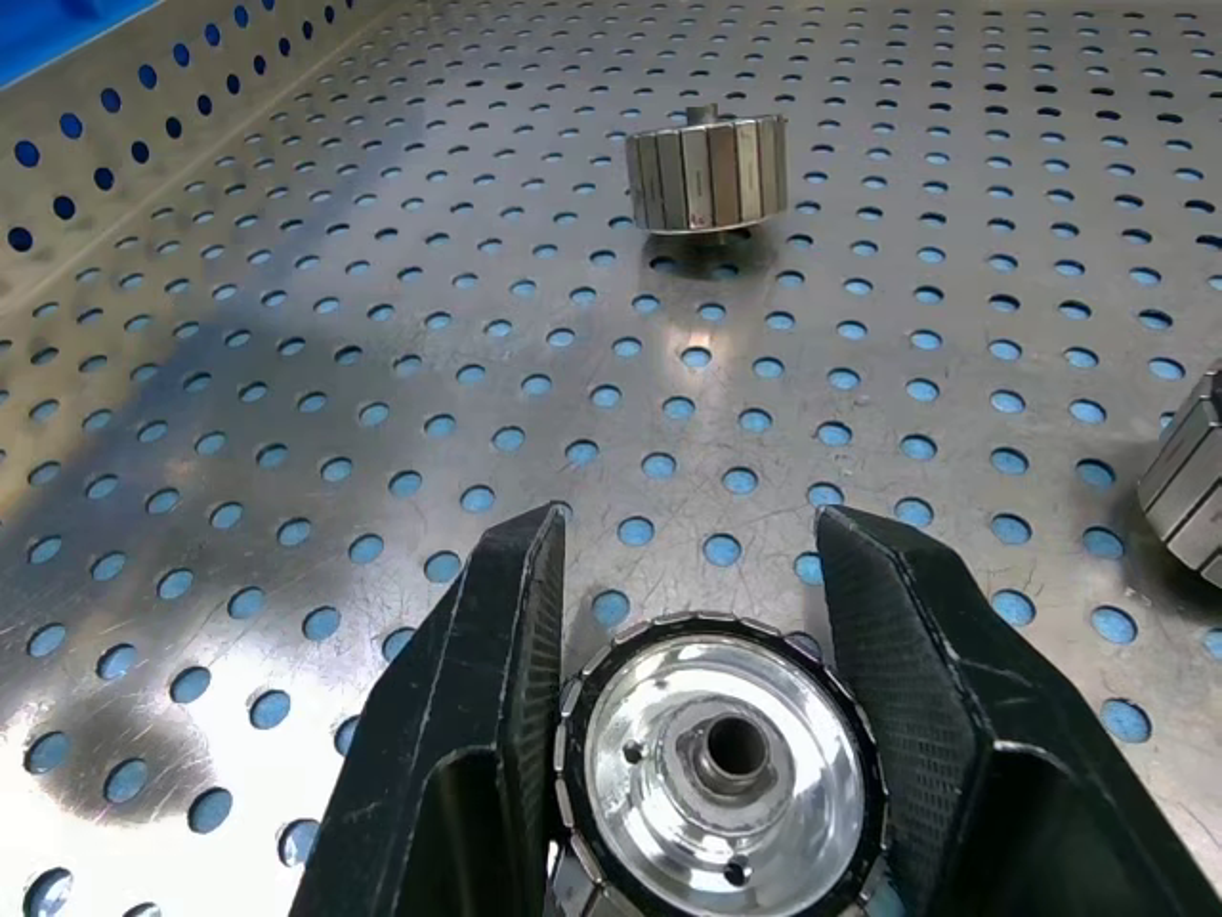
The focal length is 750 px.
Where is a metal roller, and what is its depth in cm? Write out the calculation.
Location: (707, 176)
Endpoints: (629, 174), (786, 162)
Span in the image = √((786 - 629)² + (174 - 162)²) = 157 px
Real span ≈ 3.5 cm
Distance = focal length × real span / span in the image = 750 × 3.5 / 157 = 16.7 cm
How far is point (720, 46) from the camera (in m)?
0.260
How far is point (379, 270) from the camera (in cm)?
18.7
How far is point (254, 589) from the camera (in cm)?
12.9
